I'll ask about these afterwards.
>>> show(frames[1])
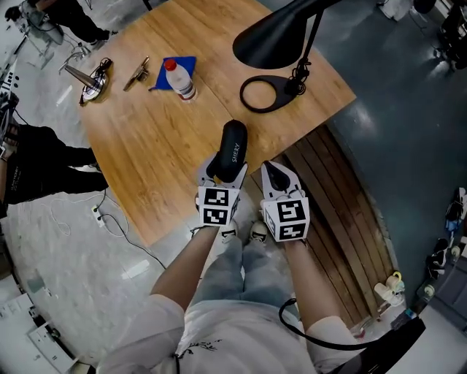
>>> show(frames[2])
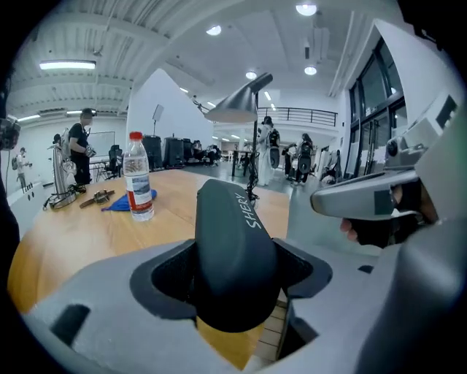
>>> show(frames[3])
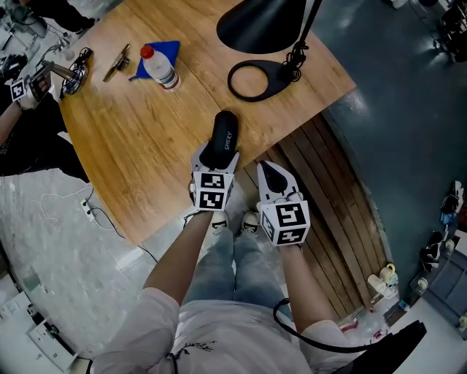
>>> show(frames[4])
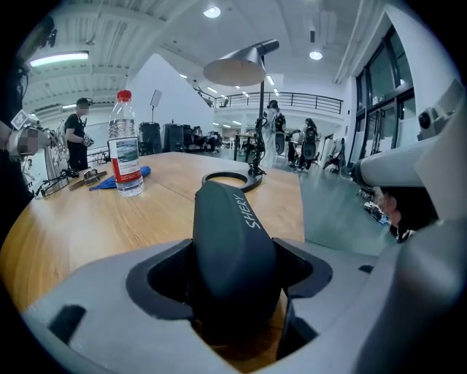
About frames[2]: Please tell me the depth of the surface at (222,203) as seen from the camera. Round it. 0.1 metres
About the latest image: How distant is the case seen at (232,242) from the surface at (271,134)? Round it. 2.3 metres
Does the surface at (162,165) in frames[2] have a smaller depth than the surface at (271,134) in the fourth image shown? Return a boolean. false
